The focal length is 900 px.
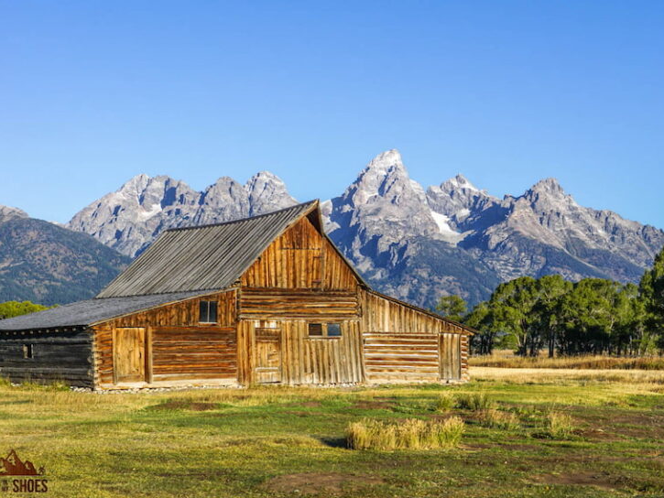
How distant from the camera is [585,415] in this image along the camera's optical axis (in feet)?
93.4

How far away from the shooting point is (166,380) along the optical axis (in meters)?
40.9

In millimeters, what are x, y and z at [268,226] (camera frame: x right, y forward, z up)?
(-3407, 48358, 1209)

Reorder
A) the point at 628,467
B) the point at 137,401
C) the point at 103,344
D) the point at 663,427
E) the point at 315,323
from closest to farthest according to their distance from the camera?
the point at 628,467 → the point at 663,427 → the point at 137,401 → the point at 103,344 → the point at 315,323

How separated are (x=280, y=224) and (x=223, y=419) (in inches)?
856

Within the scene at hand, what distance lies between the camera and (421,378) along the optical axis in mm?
48319

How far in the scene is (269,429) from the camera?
945 inches

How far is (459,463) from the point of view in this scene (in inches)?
705

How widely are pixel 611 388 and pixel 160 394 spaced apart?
19778 mm

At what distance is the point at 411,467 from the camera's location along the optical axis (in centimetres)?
1748

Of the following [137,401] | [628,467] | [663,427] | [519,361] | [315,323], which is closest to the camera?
[628,467]

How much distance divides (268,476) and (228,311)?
1087 inches

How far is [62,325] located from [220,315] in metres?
7.34

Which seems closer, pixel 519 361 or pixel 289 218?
pixel 289 218

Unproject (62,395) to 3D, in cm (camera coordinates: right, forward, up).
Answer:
(-1026, 3425, -557)

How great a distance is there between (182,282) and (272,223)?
5738 mm

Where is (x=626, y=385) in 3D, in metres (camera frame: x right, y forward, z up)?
(13.66, 41.34, -6.34)

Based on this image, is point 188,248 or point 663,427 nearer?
point 663,427

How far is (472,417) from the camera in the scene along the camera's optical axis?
27231 mm

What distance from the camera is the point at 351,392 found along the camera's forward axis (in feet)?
128

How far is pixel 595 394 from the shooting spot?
36620 millimetres

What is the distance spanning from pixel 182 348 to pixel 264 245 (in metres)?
6.97

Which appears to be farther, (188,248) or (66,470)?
(188,248)
